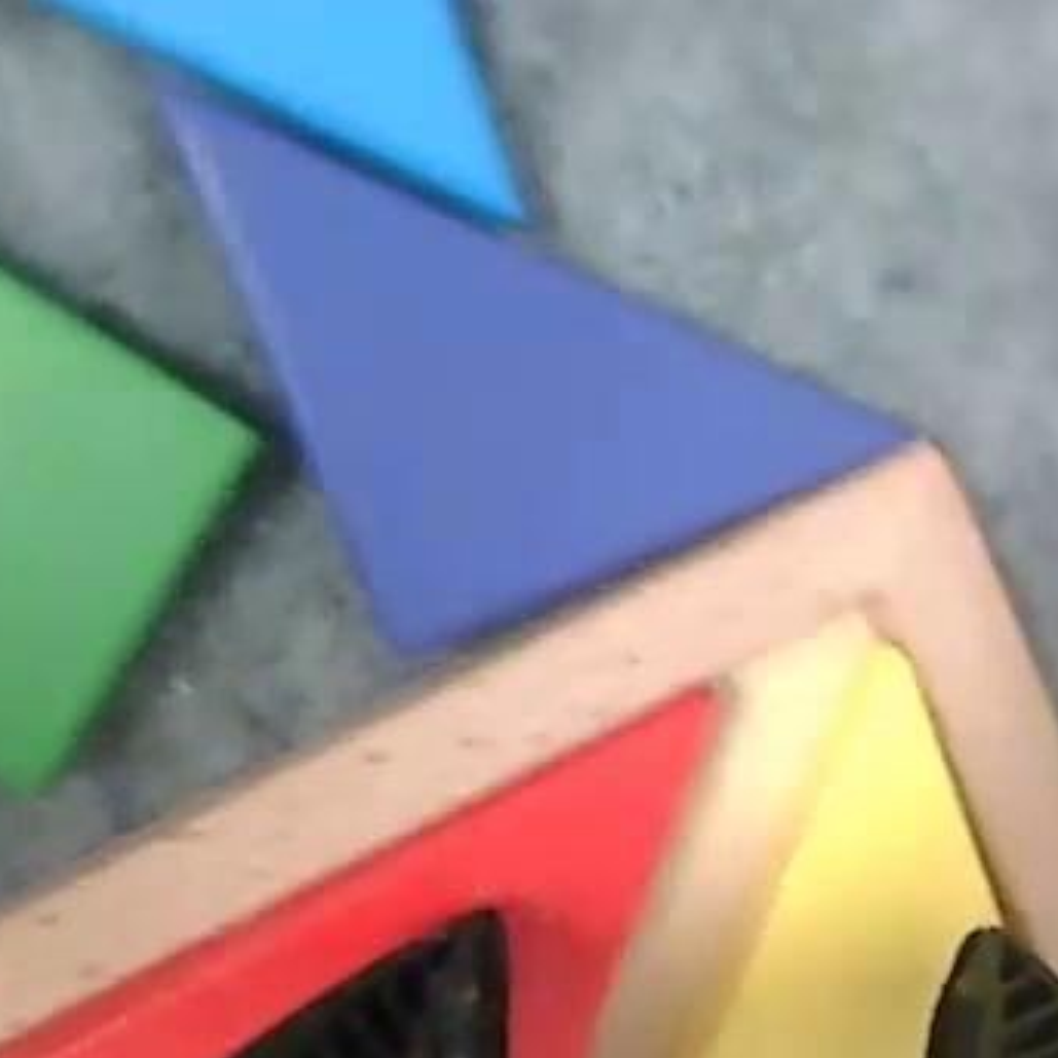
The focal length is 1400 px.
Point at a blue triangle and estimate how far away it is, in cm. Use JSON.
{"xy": [519, 430], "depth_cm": 12.1}
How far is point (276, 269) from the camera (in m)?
0.116
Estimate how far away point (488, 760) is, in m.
0.125
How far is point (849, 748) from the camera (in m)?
0.130
